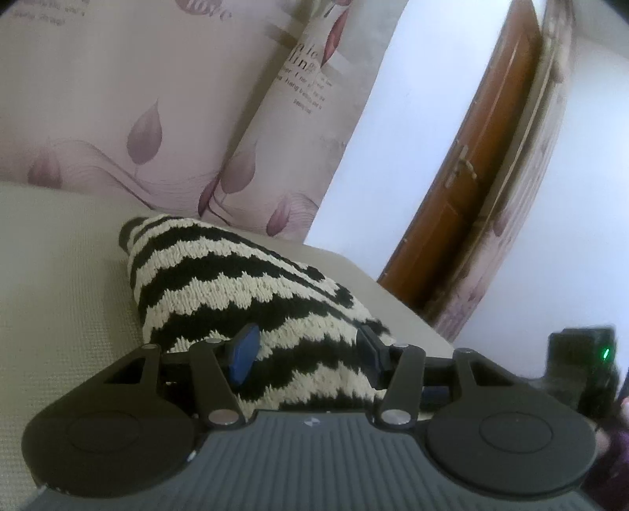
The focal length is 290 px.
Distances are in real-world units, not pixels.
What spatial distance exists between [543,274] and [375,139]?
4.078ft

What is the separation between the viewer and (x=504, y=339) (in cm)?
131.3

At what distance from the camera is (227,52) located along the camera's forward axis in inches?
13.28

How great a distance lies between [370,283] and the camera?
0.64 m

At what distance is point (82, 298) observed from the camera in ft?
0.54

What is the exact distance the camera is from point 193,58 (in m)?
0.32

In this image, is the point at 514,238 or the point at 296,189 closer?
the point at 296,189

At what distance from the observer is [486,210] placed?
1106 mm

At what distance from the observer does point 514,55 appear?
0.77 metres

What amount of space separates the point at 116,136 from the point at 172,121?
0.279 ft

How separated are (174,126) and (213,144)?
73 mm

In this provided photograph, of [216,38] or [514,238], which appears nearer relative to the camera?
[216,38]

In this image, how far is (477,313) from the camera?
4.653 feet

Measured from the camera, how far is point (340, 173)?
0.63 metres

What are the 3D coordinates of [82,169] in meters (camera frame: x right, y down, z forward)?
(-0.320, -0.130, 0.301)

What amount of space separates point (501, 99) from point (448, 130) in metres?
0.43

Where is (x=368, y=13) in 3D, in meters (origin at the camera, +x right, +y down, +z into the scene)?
(0.104, -0.466, 0.396)

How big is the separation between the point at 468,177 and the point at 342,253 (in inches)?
24.60

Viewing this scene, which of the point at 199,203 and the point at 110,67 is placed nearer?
the point at 110,67

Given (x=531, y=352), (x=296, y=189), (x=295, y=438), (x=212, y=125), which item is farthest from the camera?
(x=531, y=352)

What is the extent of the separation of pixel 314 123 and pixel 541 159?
127.5cm

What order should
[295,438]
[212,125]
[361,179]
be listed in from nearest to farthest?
[295,438]
[212,125]
[361,179]

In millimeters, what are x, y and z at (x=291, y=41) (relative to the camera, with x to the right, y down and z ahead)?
(-34, -357, 376)
